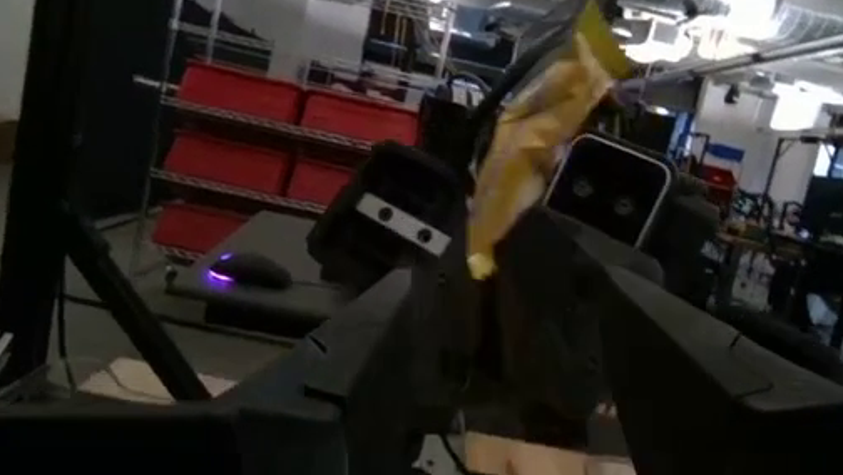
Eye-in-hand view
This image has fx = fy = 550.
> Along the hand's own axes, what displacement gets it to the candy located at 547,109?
In the end effector's own frame, reaching the candy located at 547,109 takes a move of 13 mm to the right, 31 mm up and 24 mm forward.
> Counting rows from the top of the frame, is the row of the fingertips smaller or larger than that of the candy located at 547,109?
The row number is larger for the fingertips.
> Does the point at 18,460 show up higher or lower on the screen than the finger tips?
The point at 18,460 is lower in the photo.
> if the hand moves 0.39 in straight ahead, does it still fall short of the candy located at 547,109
yes
